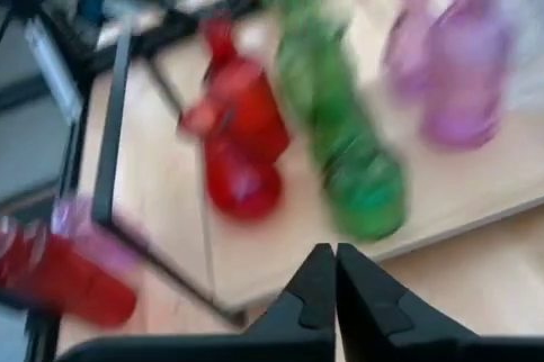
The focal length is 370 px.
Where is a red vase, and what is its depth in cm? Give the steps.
Position in the image: (237, 80)
Endpoints: (220, 100), (266, 77)
Apparent size = √((266 - 220)² + (100 - 77)²) = 51 px
True size ≈ 4.2 cm
Distance from the camera = focal length × true size / apparent size = 370 × 4.2 / 51 = 30.5 cm
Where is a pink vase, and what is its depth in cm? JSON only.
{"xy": [469, 34], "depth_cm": 25.6}
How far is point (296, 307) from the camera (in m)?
0.067
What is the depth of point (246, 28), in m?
0.606
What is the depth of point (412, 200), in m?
0.296
